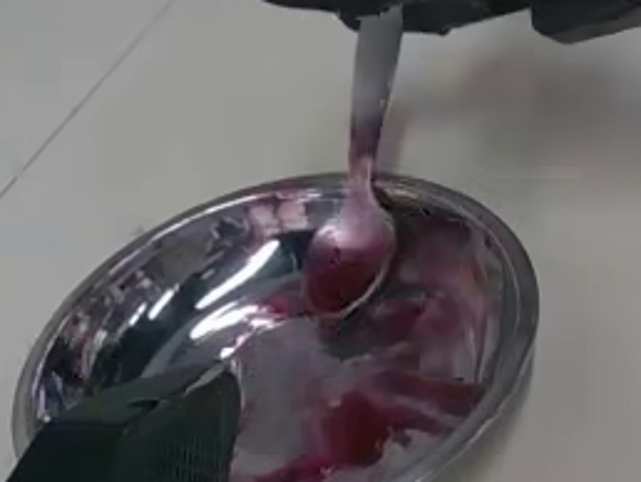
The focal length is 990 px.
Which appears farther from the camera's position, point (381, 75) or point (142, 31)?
point (142, 31)

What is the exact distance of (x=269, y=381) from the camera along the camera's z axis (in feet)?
0.920

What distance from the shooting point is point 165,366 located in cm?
29.4

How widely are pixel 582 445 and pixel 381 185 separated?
0.351 ft

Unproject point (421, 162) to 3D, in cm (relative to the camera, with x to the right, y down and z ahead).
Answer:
(3.6, -2.7, 35.0)

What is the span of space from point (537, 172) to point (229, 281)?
0.107 meters

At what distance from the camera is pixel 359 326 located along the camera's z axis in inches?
11.24

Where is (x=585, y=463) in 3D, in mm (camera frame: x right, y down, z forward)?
(64, 54, 230)

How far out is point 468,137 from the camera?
354mm

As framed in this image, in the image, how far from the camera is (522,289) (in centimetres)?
25.3

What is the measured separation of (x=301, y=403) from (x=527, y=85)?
16.9 cm

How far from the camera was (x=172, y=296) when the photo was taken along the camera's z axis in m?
0.305

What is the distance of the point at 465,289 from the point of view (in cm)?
27.5

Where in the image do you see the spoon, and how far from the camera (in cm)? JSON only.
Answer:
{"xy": [356, 200], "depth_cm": 30.4}

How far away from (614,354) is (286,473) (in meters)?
0.091

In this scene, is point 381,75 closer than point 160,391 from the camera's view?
No

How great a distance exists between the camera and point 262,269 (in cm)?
31.0
